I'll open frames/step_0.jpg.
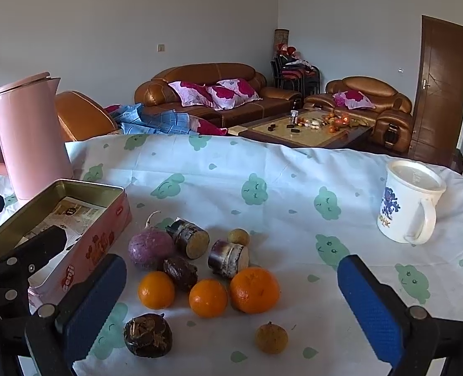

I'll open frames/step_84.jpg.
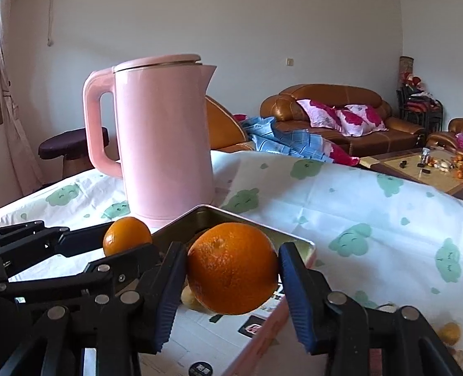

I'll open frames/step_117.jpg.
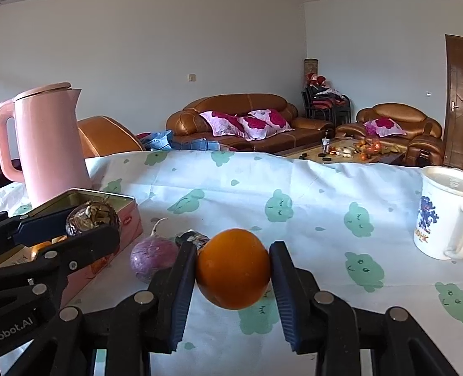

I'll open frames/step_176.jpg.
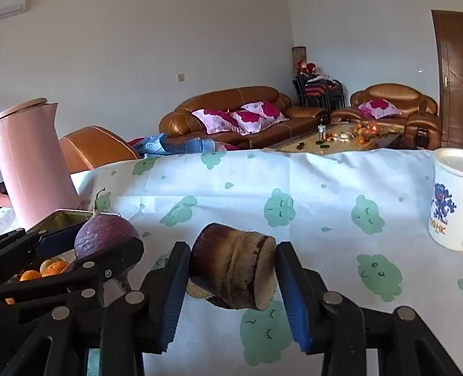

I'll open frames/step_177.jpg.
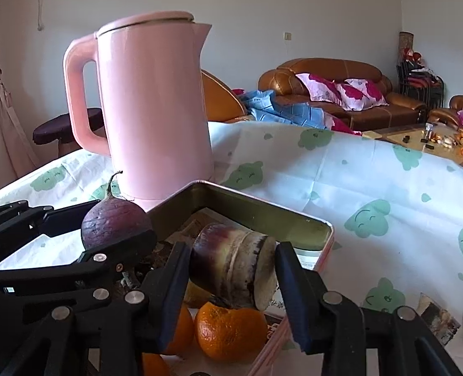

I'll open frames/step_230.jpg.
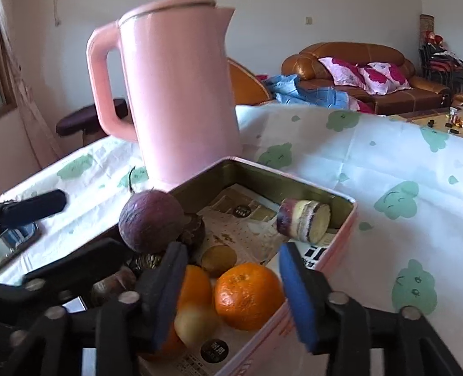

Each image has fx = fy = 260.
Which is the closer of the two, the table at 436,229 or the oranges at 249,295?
oranges
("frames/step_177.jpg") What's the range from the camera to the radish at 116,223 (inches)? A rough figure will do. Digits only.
6
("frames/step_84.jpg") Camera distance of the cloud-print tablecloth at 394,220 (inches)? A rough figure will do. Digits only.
12
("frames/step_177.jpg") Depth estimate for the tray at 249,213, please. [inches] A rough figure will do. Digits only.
10
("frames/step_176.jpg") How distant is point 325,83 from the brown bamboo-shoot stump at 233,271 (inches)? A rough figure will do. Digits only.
162
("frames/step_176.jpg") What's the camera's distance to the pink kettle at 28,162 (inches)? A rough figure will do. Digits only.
13
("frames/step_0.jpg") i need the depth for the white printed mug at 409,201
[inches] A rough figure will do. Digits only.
11
